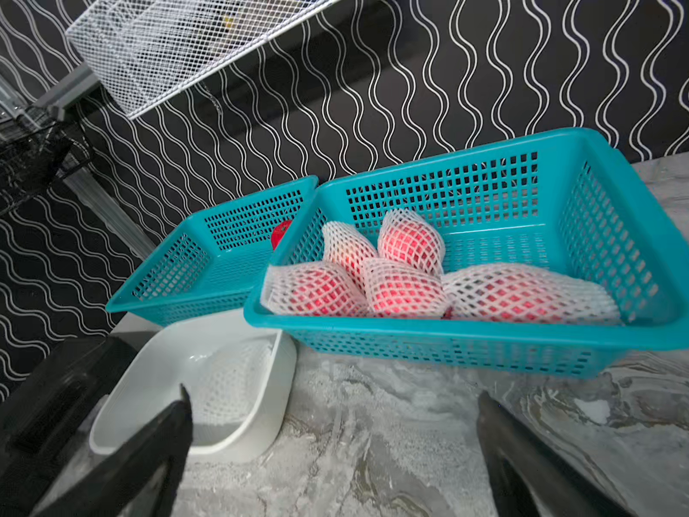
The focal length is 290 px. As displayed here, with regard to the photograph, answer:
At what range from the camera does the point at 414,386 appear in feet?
0.986

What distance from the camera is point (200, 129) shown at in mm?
544

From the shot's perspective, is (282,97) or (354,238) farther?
(282,97)

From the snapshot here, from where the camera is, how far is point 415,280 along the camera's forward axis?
29.1 centimetres

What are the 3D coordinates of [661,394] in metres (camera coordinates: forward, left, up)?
(0.227, -0.240, -0.096)

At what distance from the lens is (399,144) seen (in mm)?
478

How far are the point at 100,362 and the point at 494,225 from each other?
629mm

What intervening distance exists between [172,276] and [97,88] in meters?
0.364

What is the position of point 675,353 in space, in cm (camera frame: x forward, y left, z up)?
(24.1, -26.6, -7.1)

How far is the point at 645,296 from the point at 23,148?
0.905 meters

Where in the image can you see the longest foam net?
(518, 291)

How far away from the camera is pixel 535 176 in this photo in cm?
35.6

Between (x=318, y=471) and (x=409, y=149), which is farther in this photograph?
(x=409, y=149)

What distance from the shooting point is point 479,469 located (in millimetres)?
235

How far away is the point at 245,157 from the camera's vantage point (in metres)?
0.561

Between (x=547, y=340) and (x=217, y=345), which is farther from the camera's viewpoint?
(x=217, y=345)

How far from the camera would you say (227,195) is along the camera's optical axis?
62.6 cm

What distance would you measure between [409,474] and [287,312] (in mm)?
170
